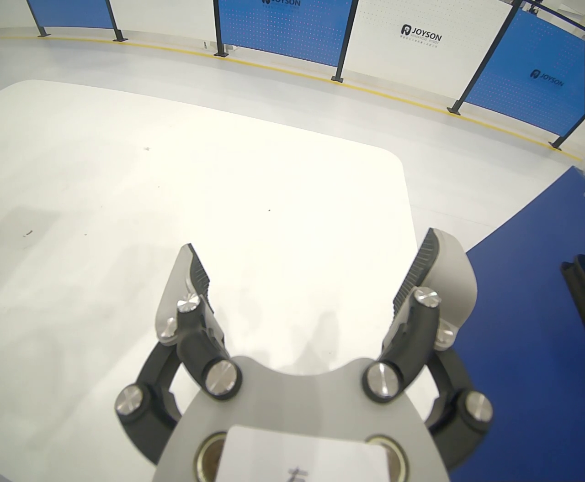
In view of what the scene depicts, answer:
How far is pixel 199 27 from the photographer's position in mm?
2436

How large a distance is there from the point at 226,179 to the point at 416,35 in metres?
2.784

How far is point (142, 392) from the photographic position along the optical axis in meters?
0.062

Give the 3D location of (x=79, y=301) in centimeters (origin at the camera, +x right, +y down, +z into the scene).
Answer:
(-23.6, 7.4, 20.8)

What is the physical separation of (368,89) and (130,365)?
123.28 inches

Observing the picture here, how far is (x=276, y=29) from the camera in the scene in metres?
2.332

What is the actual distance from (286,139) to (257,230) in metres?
0.237

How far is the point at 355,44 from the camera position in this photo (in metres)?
2.268

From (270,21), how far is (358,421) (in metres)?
3.267

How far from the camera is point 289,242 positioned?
298mm

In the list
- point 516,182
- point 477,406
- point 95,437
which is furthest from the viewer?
point 516,182

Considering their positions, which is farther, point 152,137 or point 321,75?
point 321,75

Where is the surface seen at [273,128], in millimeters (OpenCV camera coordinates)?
(-63, -219, 462)

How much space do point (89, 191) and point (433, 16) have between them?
2932 millimetres

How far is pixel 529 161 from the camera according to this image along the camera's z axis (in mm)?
2119

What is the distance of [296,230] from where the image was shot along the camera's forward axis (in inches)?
12.30

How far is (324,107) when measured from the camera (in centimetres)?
215.6

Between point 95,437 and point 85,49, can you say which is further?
point 85,49

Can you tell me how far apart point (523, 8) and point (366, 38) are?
134.8 cm

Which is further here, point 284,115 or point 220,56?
point 220,56

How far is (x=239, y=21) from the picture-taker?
7.638 feet

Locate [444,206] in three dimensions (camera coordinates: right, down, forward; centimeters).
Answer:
(96.5, -17.1, 149.7)

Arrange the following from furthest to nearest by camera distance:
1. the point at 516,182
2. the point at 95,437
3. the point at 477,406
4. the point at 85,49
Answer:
the point at 85,49 > the point at 516,182 > the point at 95,437 > the point at 477,406
